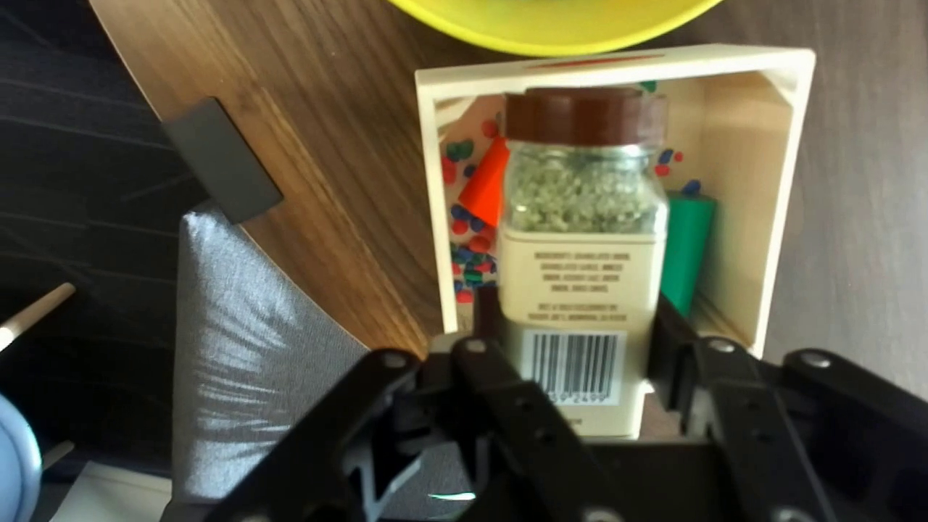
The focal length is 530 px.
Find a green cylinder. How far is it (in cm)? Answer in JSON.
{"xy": [691, 207], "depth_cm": 22.6}
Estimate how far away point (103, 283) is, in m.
1.359
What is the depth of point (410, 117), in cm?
23.1
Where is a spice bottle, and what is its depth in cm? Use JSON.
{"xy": [581, 240], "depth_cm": 13.6}
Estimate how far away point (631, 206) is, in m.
0.134
